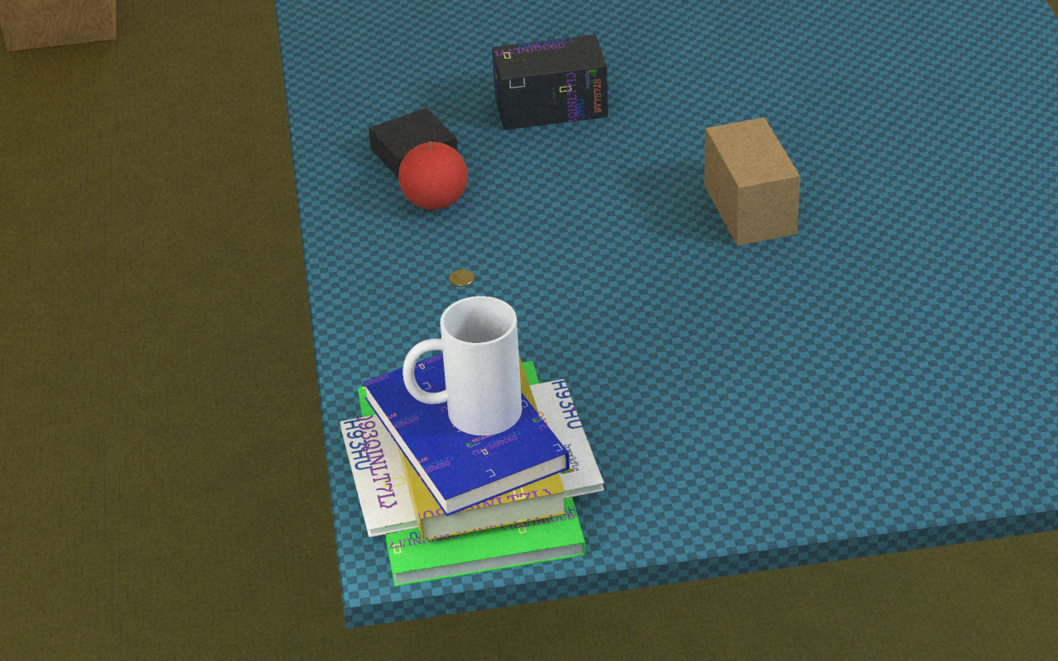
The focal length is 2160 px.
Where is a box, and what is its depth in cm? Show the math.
Pixel: (751, 181)
Edges: (741, 121), (763, 240)
Size in the image = √((763 - 741)² + (240 - 121)²) = 121 px
Actual size ≈ 13.0 cm
Depth = focal length · actual size / size in the image = 2160 · 13.0 / 121 = 232.1 cm
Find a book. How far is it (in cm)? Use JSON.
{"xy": [459, 454], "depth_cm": 188.3}
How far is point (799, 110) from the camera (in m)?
2.391
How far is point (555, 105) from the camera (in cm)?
237.4
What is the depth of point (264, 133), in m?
3.878
